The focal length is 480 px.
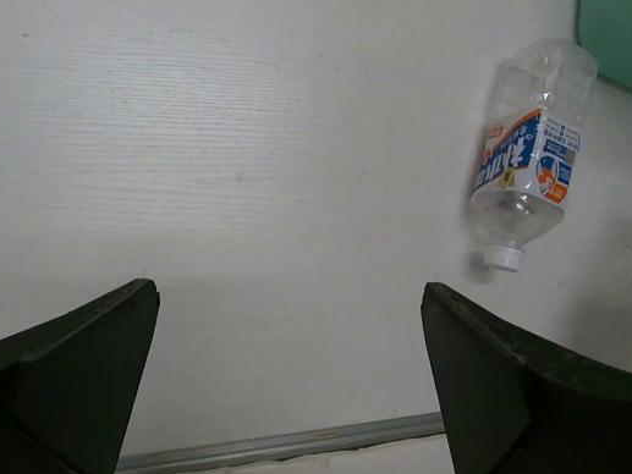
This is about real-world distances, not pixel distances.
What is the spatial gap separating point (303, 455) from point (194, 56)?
12.54 inches

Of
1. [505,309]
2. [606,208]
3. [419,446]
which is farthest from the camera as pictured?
[606,208]

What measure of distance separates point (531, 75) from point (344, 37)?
0.16 m

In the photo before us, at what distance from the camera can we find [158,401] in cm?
34.3

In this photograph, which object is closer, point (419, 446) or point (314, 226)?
point (314, 226)

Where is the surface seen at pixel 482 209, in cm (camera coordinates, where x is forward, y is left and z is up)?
(41.3, -14.2, 2.4)

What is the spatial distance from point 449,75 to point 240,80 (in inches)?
7.43

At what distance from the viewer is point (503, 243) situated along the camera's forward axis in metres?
0.41

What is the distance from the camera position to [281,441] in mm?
375

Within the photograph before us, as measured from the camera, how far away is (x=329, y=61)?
38.9cm

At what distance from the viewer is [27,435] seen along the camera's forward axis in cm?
8.1

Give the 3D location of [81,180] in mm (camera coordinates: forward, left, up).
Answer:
(326, 162, 39)

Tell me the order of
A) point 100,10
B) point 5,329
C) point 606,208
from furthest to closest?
point 606,208, point 100,10, point 5,329

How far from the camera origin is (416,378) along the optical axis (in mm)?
417

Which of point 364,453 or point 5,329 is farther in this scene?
point 364,453

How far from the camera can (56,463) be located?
0.09 metres

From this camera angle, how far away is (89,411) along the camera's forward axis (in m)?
0.10

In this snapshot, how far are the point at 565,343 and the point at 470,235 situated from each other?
0.512ft

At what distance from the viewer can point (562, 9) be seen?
0.47 meters

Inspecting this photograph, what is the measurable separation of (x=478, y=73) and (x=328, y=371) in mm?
296

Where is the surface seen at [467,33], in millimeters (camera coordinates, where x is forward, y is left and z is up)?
(434, -137, 184)

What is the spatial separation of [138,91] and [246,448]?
278 mm

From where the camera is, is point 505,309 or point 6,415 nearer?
point 6,415
